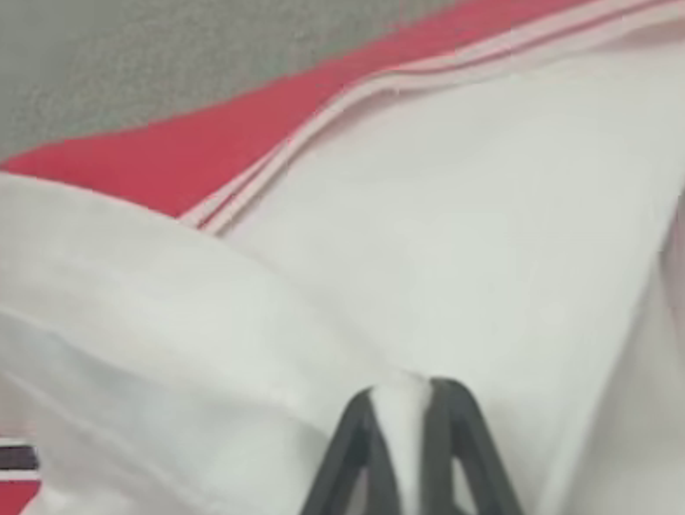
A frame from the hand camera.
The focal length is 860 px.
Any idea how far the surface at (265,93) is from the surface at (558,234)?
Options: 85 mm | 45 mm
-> 85 mm
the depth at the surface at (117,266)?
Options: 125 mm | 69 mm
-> 125 mm
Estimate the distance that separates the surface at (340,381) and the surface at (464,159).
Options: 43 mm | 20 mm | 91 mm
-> 43 mm
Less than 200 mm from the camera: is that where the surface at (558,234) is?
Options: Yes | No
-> Yes
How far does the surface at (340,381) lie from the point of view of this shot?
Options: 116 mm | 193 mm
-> 116 mm
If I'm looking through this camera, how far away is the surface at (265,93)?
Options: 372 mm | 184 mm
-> 184 mm
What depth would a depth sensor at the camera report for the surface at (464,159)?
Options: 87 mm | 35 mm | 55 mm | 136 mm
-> 136 mm
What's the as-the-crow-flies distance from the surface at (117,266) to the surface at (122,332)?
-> 9 mm
